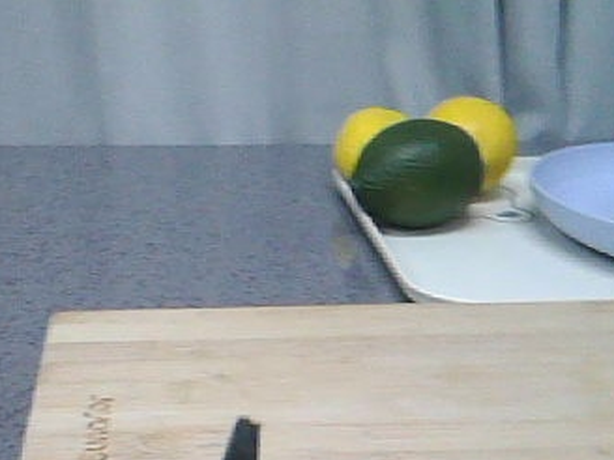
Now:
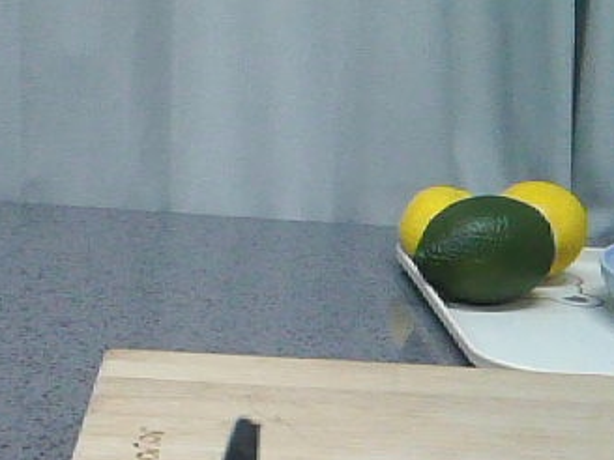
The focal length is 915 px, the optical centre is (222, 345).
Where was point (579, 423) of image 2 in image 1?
[506, 356]
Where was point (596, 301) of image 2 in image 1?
[527, 216]
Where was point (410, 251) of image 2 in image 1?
[347, 177]
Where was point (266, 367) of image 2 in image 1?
[210, 319]
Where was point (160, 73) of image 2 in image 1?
[85, 2]
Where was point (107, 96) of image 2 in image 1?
[33, 28]
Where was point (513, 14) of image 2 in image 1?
out of view
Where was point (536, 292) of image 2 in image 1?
[469, 210]
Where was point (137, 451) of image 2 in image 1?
[88, 421]
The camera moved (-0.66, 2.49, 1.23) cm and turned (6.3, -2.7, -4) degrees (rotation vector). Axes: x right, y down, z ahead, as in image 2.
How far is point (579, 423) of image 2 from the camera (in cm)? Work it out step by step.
Same point in image 1: (506, 356)
Lens distortion: small
Without the rotation = (506, 356) rotated by (-6.3, 2.7, 4) degrees = (552, 480)
Shift in y = 480 − 423 = 57 px
Pixels from centre = 480 − 345 = 135 px
Depth = (focal length × move down − pixels from centre × move ahead) / shift = (915 × 2.49 − 135 × 1.23) / 57 = (2278.35 − 166.05) / 57 = 2112.3 / 57 = 37.1 cm
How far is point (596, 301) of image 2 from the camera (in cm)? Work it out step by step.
Same point in image 1: (527, 216)
Lens distortion: small
Without the rotation = (527, 216) rotated by (-6.3, 2.7, 4) degrees = (578, 339)
Shift in y = 339 − 301 = 38 px
Pixels from centre = 339 − 345 = -6 px
Depth = (focal length × move down − pixels from centre × move ahead) / shift = (915 × 2.49 − (-6) × 1.23) / 38 = (2278.35 − (-7.38)) / 38 = 2285.73 / 38 = 60.2 cm
